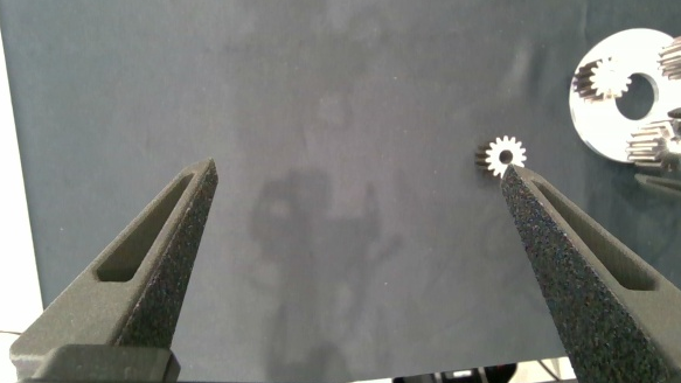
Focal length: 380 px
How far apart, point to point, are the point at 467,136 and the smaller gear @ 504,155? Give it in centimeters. About 4.2 centimeters
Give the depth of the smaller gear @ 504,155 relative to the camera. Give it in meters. About 0.394 meters
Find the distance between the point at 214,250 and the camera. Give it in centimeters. About 39.0 centimeters
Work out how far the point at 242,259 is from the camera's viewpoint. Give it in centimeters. About 39.4 centimeters
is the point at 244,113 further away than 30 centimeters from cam Yes
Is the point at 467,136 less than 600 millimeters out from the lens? Yes
